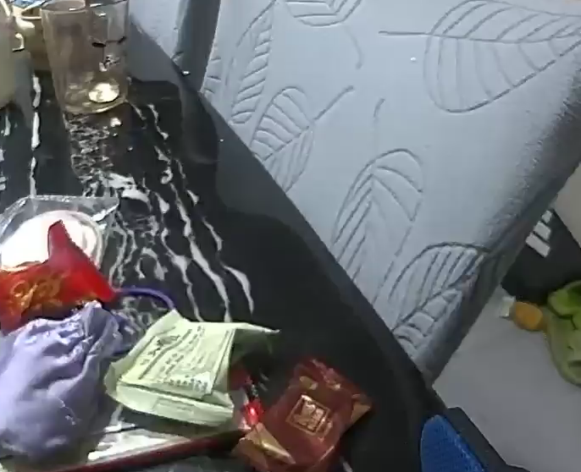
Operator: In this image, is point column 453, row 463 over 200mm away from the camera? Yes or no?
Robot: No.
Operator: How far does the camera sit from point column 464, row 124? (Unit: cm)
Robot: About 30.6cm.
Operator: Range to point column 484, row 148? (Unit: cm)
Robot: Looks like 28.9cm.
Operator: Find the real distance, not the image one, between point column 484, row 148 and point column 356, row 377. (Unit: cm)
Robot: ~15.0cm
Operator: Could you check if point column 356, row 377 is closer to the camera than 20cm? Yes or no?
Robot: No.
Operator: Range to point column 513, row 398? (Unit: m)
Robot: Maybe 1.172m.
